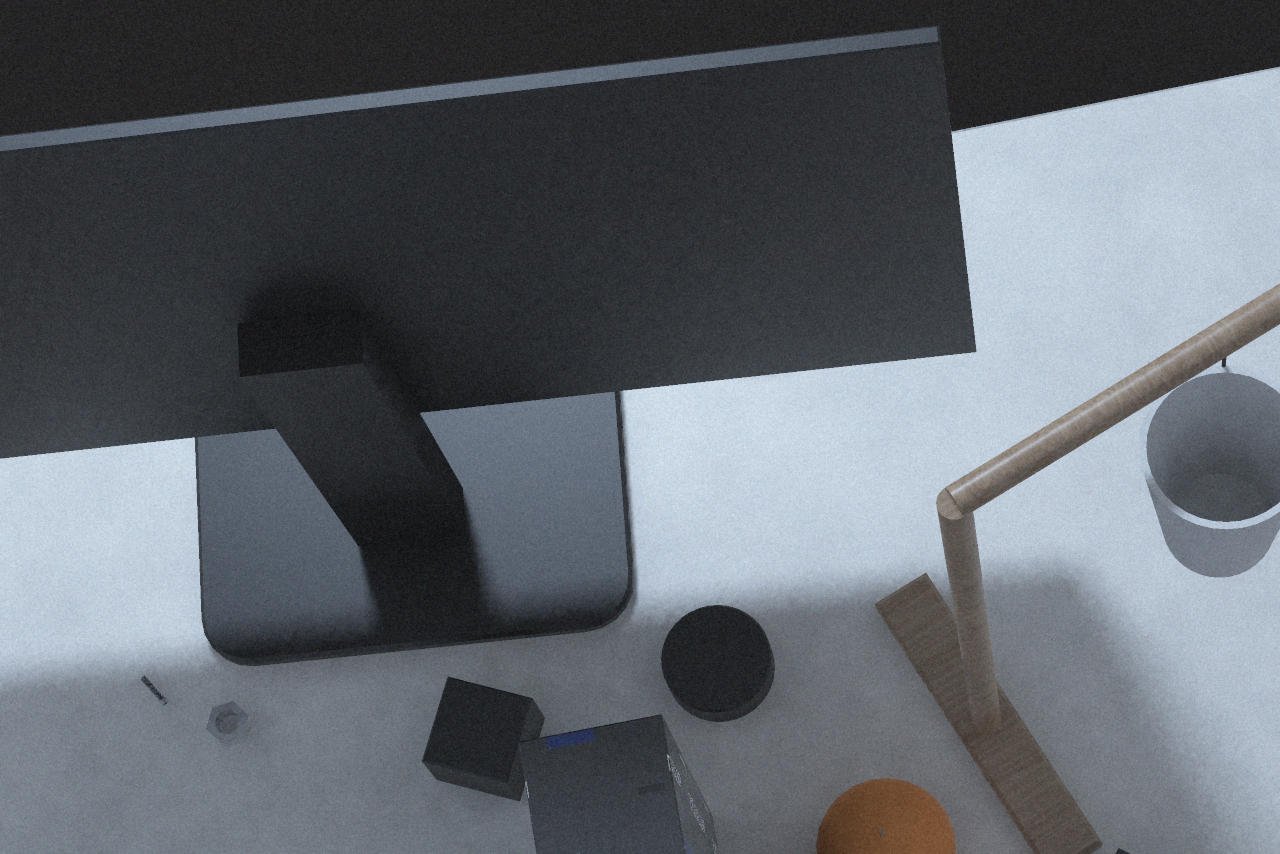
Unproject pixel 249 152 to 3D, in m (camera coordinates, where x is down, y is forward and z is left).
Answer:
(-0.108, 1.472, 0.153)

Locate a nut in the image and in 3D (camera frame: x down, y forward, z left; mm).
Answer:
[218,718], at (146, 1881, 211)

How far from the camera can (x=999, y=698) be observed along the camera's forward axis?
183.0cm

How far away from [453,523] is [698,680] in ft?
0.481

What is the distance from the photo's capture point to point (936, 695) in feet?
6.020

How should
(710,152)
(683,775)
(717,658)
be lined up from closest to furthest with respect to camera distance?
1. (710,152)
2. (683,775)
3. (717,658)

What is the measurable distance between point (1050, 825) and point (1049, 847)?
0.035ft

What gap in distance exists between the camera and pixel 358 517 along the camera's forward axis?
184.9cm

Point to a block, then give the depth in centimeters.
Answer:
[481,738], 182.2 centimeters

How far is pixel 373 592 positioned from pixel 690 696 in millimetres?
173

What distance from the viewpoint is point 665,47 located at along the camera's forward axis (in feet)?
7.595

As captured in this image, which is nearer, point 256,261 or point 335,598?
point 256,261

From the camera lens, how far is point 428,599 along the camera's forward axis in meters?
1.883

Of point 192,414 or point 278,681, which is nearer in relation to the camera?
point 192,414

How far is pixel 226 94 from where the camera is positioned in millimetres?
2277

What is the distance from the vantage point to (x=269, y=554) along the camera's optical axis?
1900mm

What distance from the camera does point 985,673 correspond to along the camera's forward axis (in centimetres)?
171.2

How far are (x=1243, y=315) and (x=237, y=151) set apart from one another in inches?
15.75

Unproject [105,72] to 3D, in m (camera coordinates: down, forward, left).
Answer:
(-0.210, 2.221, 0.316)
